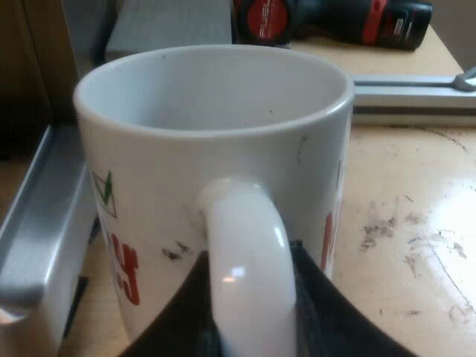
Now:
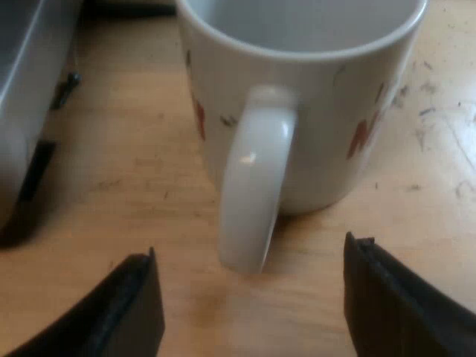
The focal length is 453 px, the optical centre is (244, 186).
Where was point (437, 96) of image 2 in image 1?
[420, 226]
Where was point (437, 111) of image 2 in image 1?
[422, 239]
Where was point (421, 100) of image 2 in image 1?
[407, 229]
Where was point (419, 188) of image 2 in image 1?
[417, 313]
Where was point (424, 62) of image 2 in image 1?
[405, 196]
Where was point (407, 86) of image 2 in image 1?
[394, 217]
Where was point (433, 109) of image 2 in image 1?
[419, 238]
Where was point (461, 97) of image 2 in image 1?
[441, 227]
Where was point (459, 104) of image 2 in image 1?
[439, 233]
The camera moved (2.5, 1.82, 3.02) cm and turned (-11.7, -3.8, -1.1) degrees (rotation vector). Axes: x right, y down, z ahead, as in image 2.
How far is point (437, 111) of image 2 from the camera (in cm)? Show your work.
Same point in image 1: (422, 239)
Lens distortion: small
Without the rotation = (422, 239) rotated by (11.7, 3.8, 1.1) degrees = (457, 150)
Shift in y = 150 - 111 = 39 px
Pixels from centre = 150 - 186 = -36 px
Depth = (focal length * move down - pixels from centre * move ahead) / shift = (453 * 1.82 - (-36) * 3.02) / 39 = (824.46 - (-108.72)) / 39 = 933.18 / 39 = 23.9 cm
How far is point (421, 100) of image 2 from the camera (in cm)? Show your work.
Same point in image 1: (407, 229)
Lens distortion: small
Without the rotation = (407, 229) rotated by (11.7, 3.8, 1.1) degrees = (442, 140)
Shift in y = 140 - 100 = 40 px
Pixels from centre = 140 - 186 = -46 px
Depth = (focal length * move down - pixels from centre * move ahead) / shift = (453 * 1.82 - (-46) * 3.02) / 40 = (824.46 - (-138.92)) / 40 = 963.38 / 40 = 24.1 cm
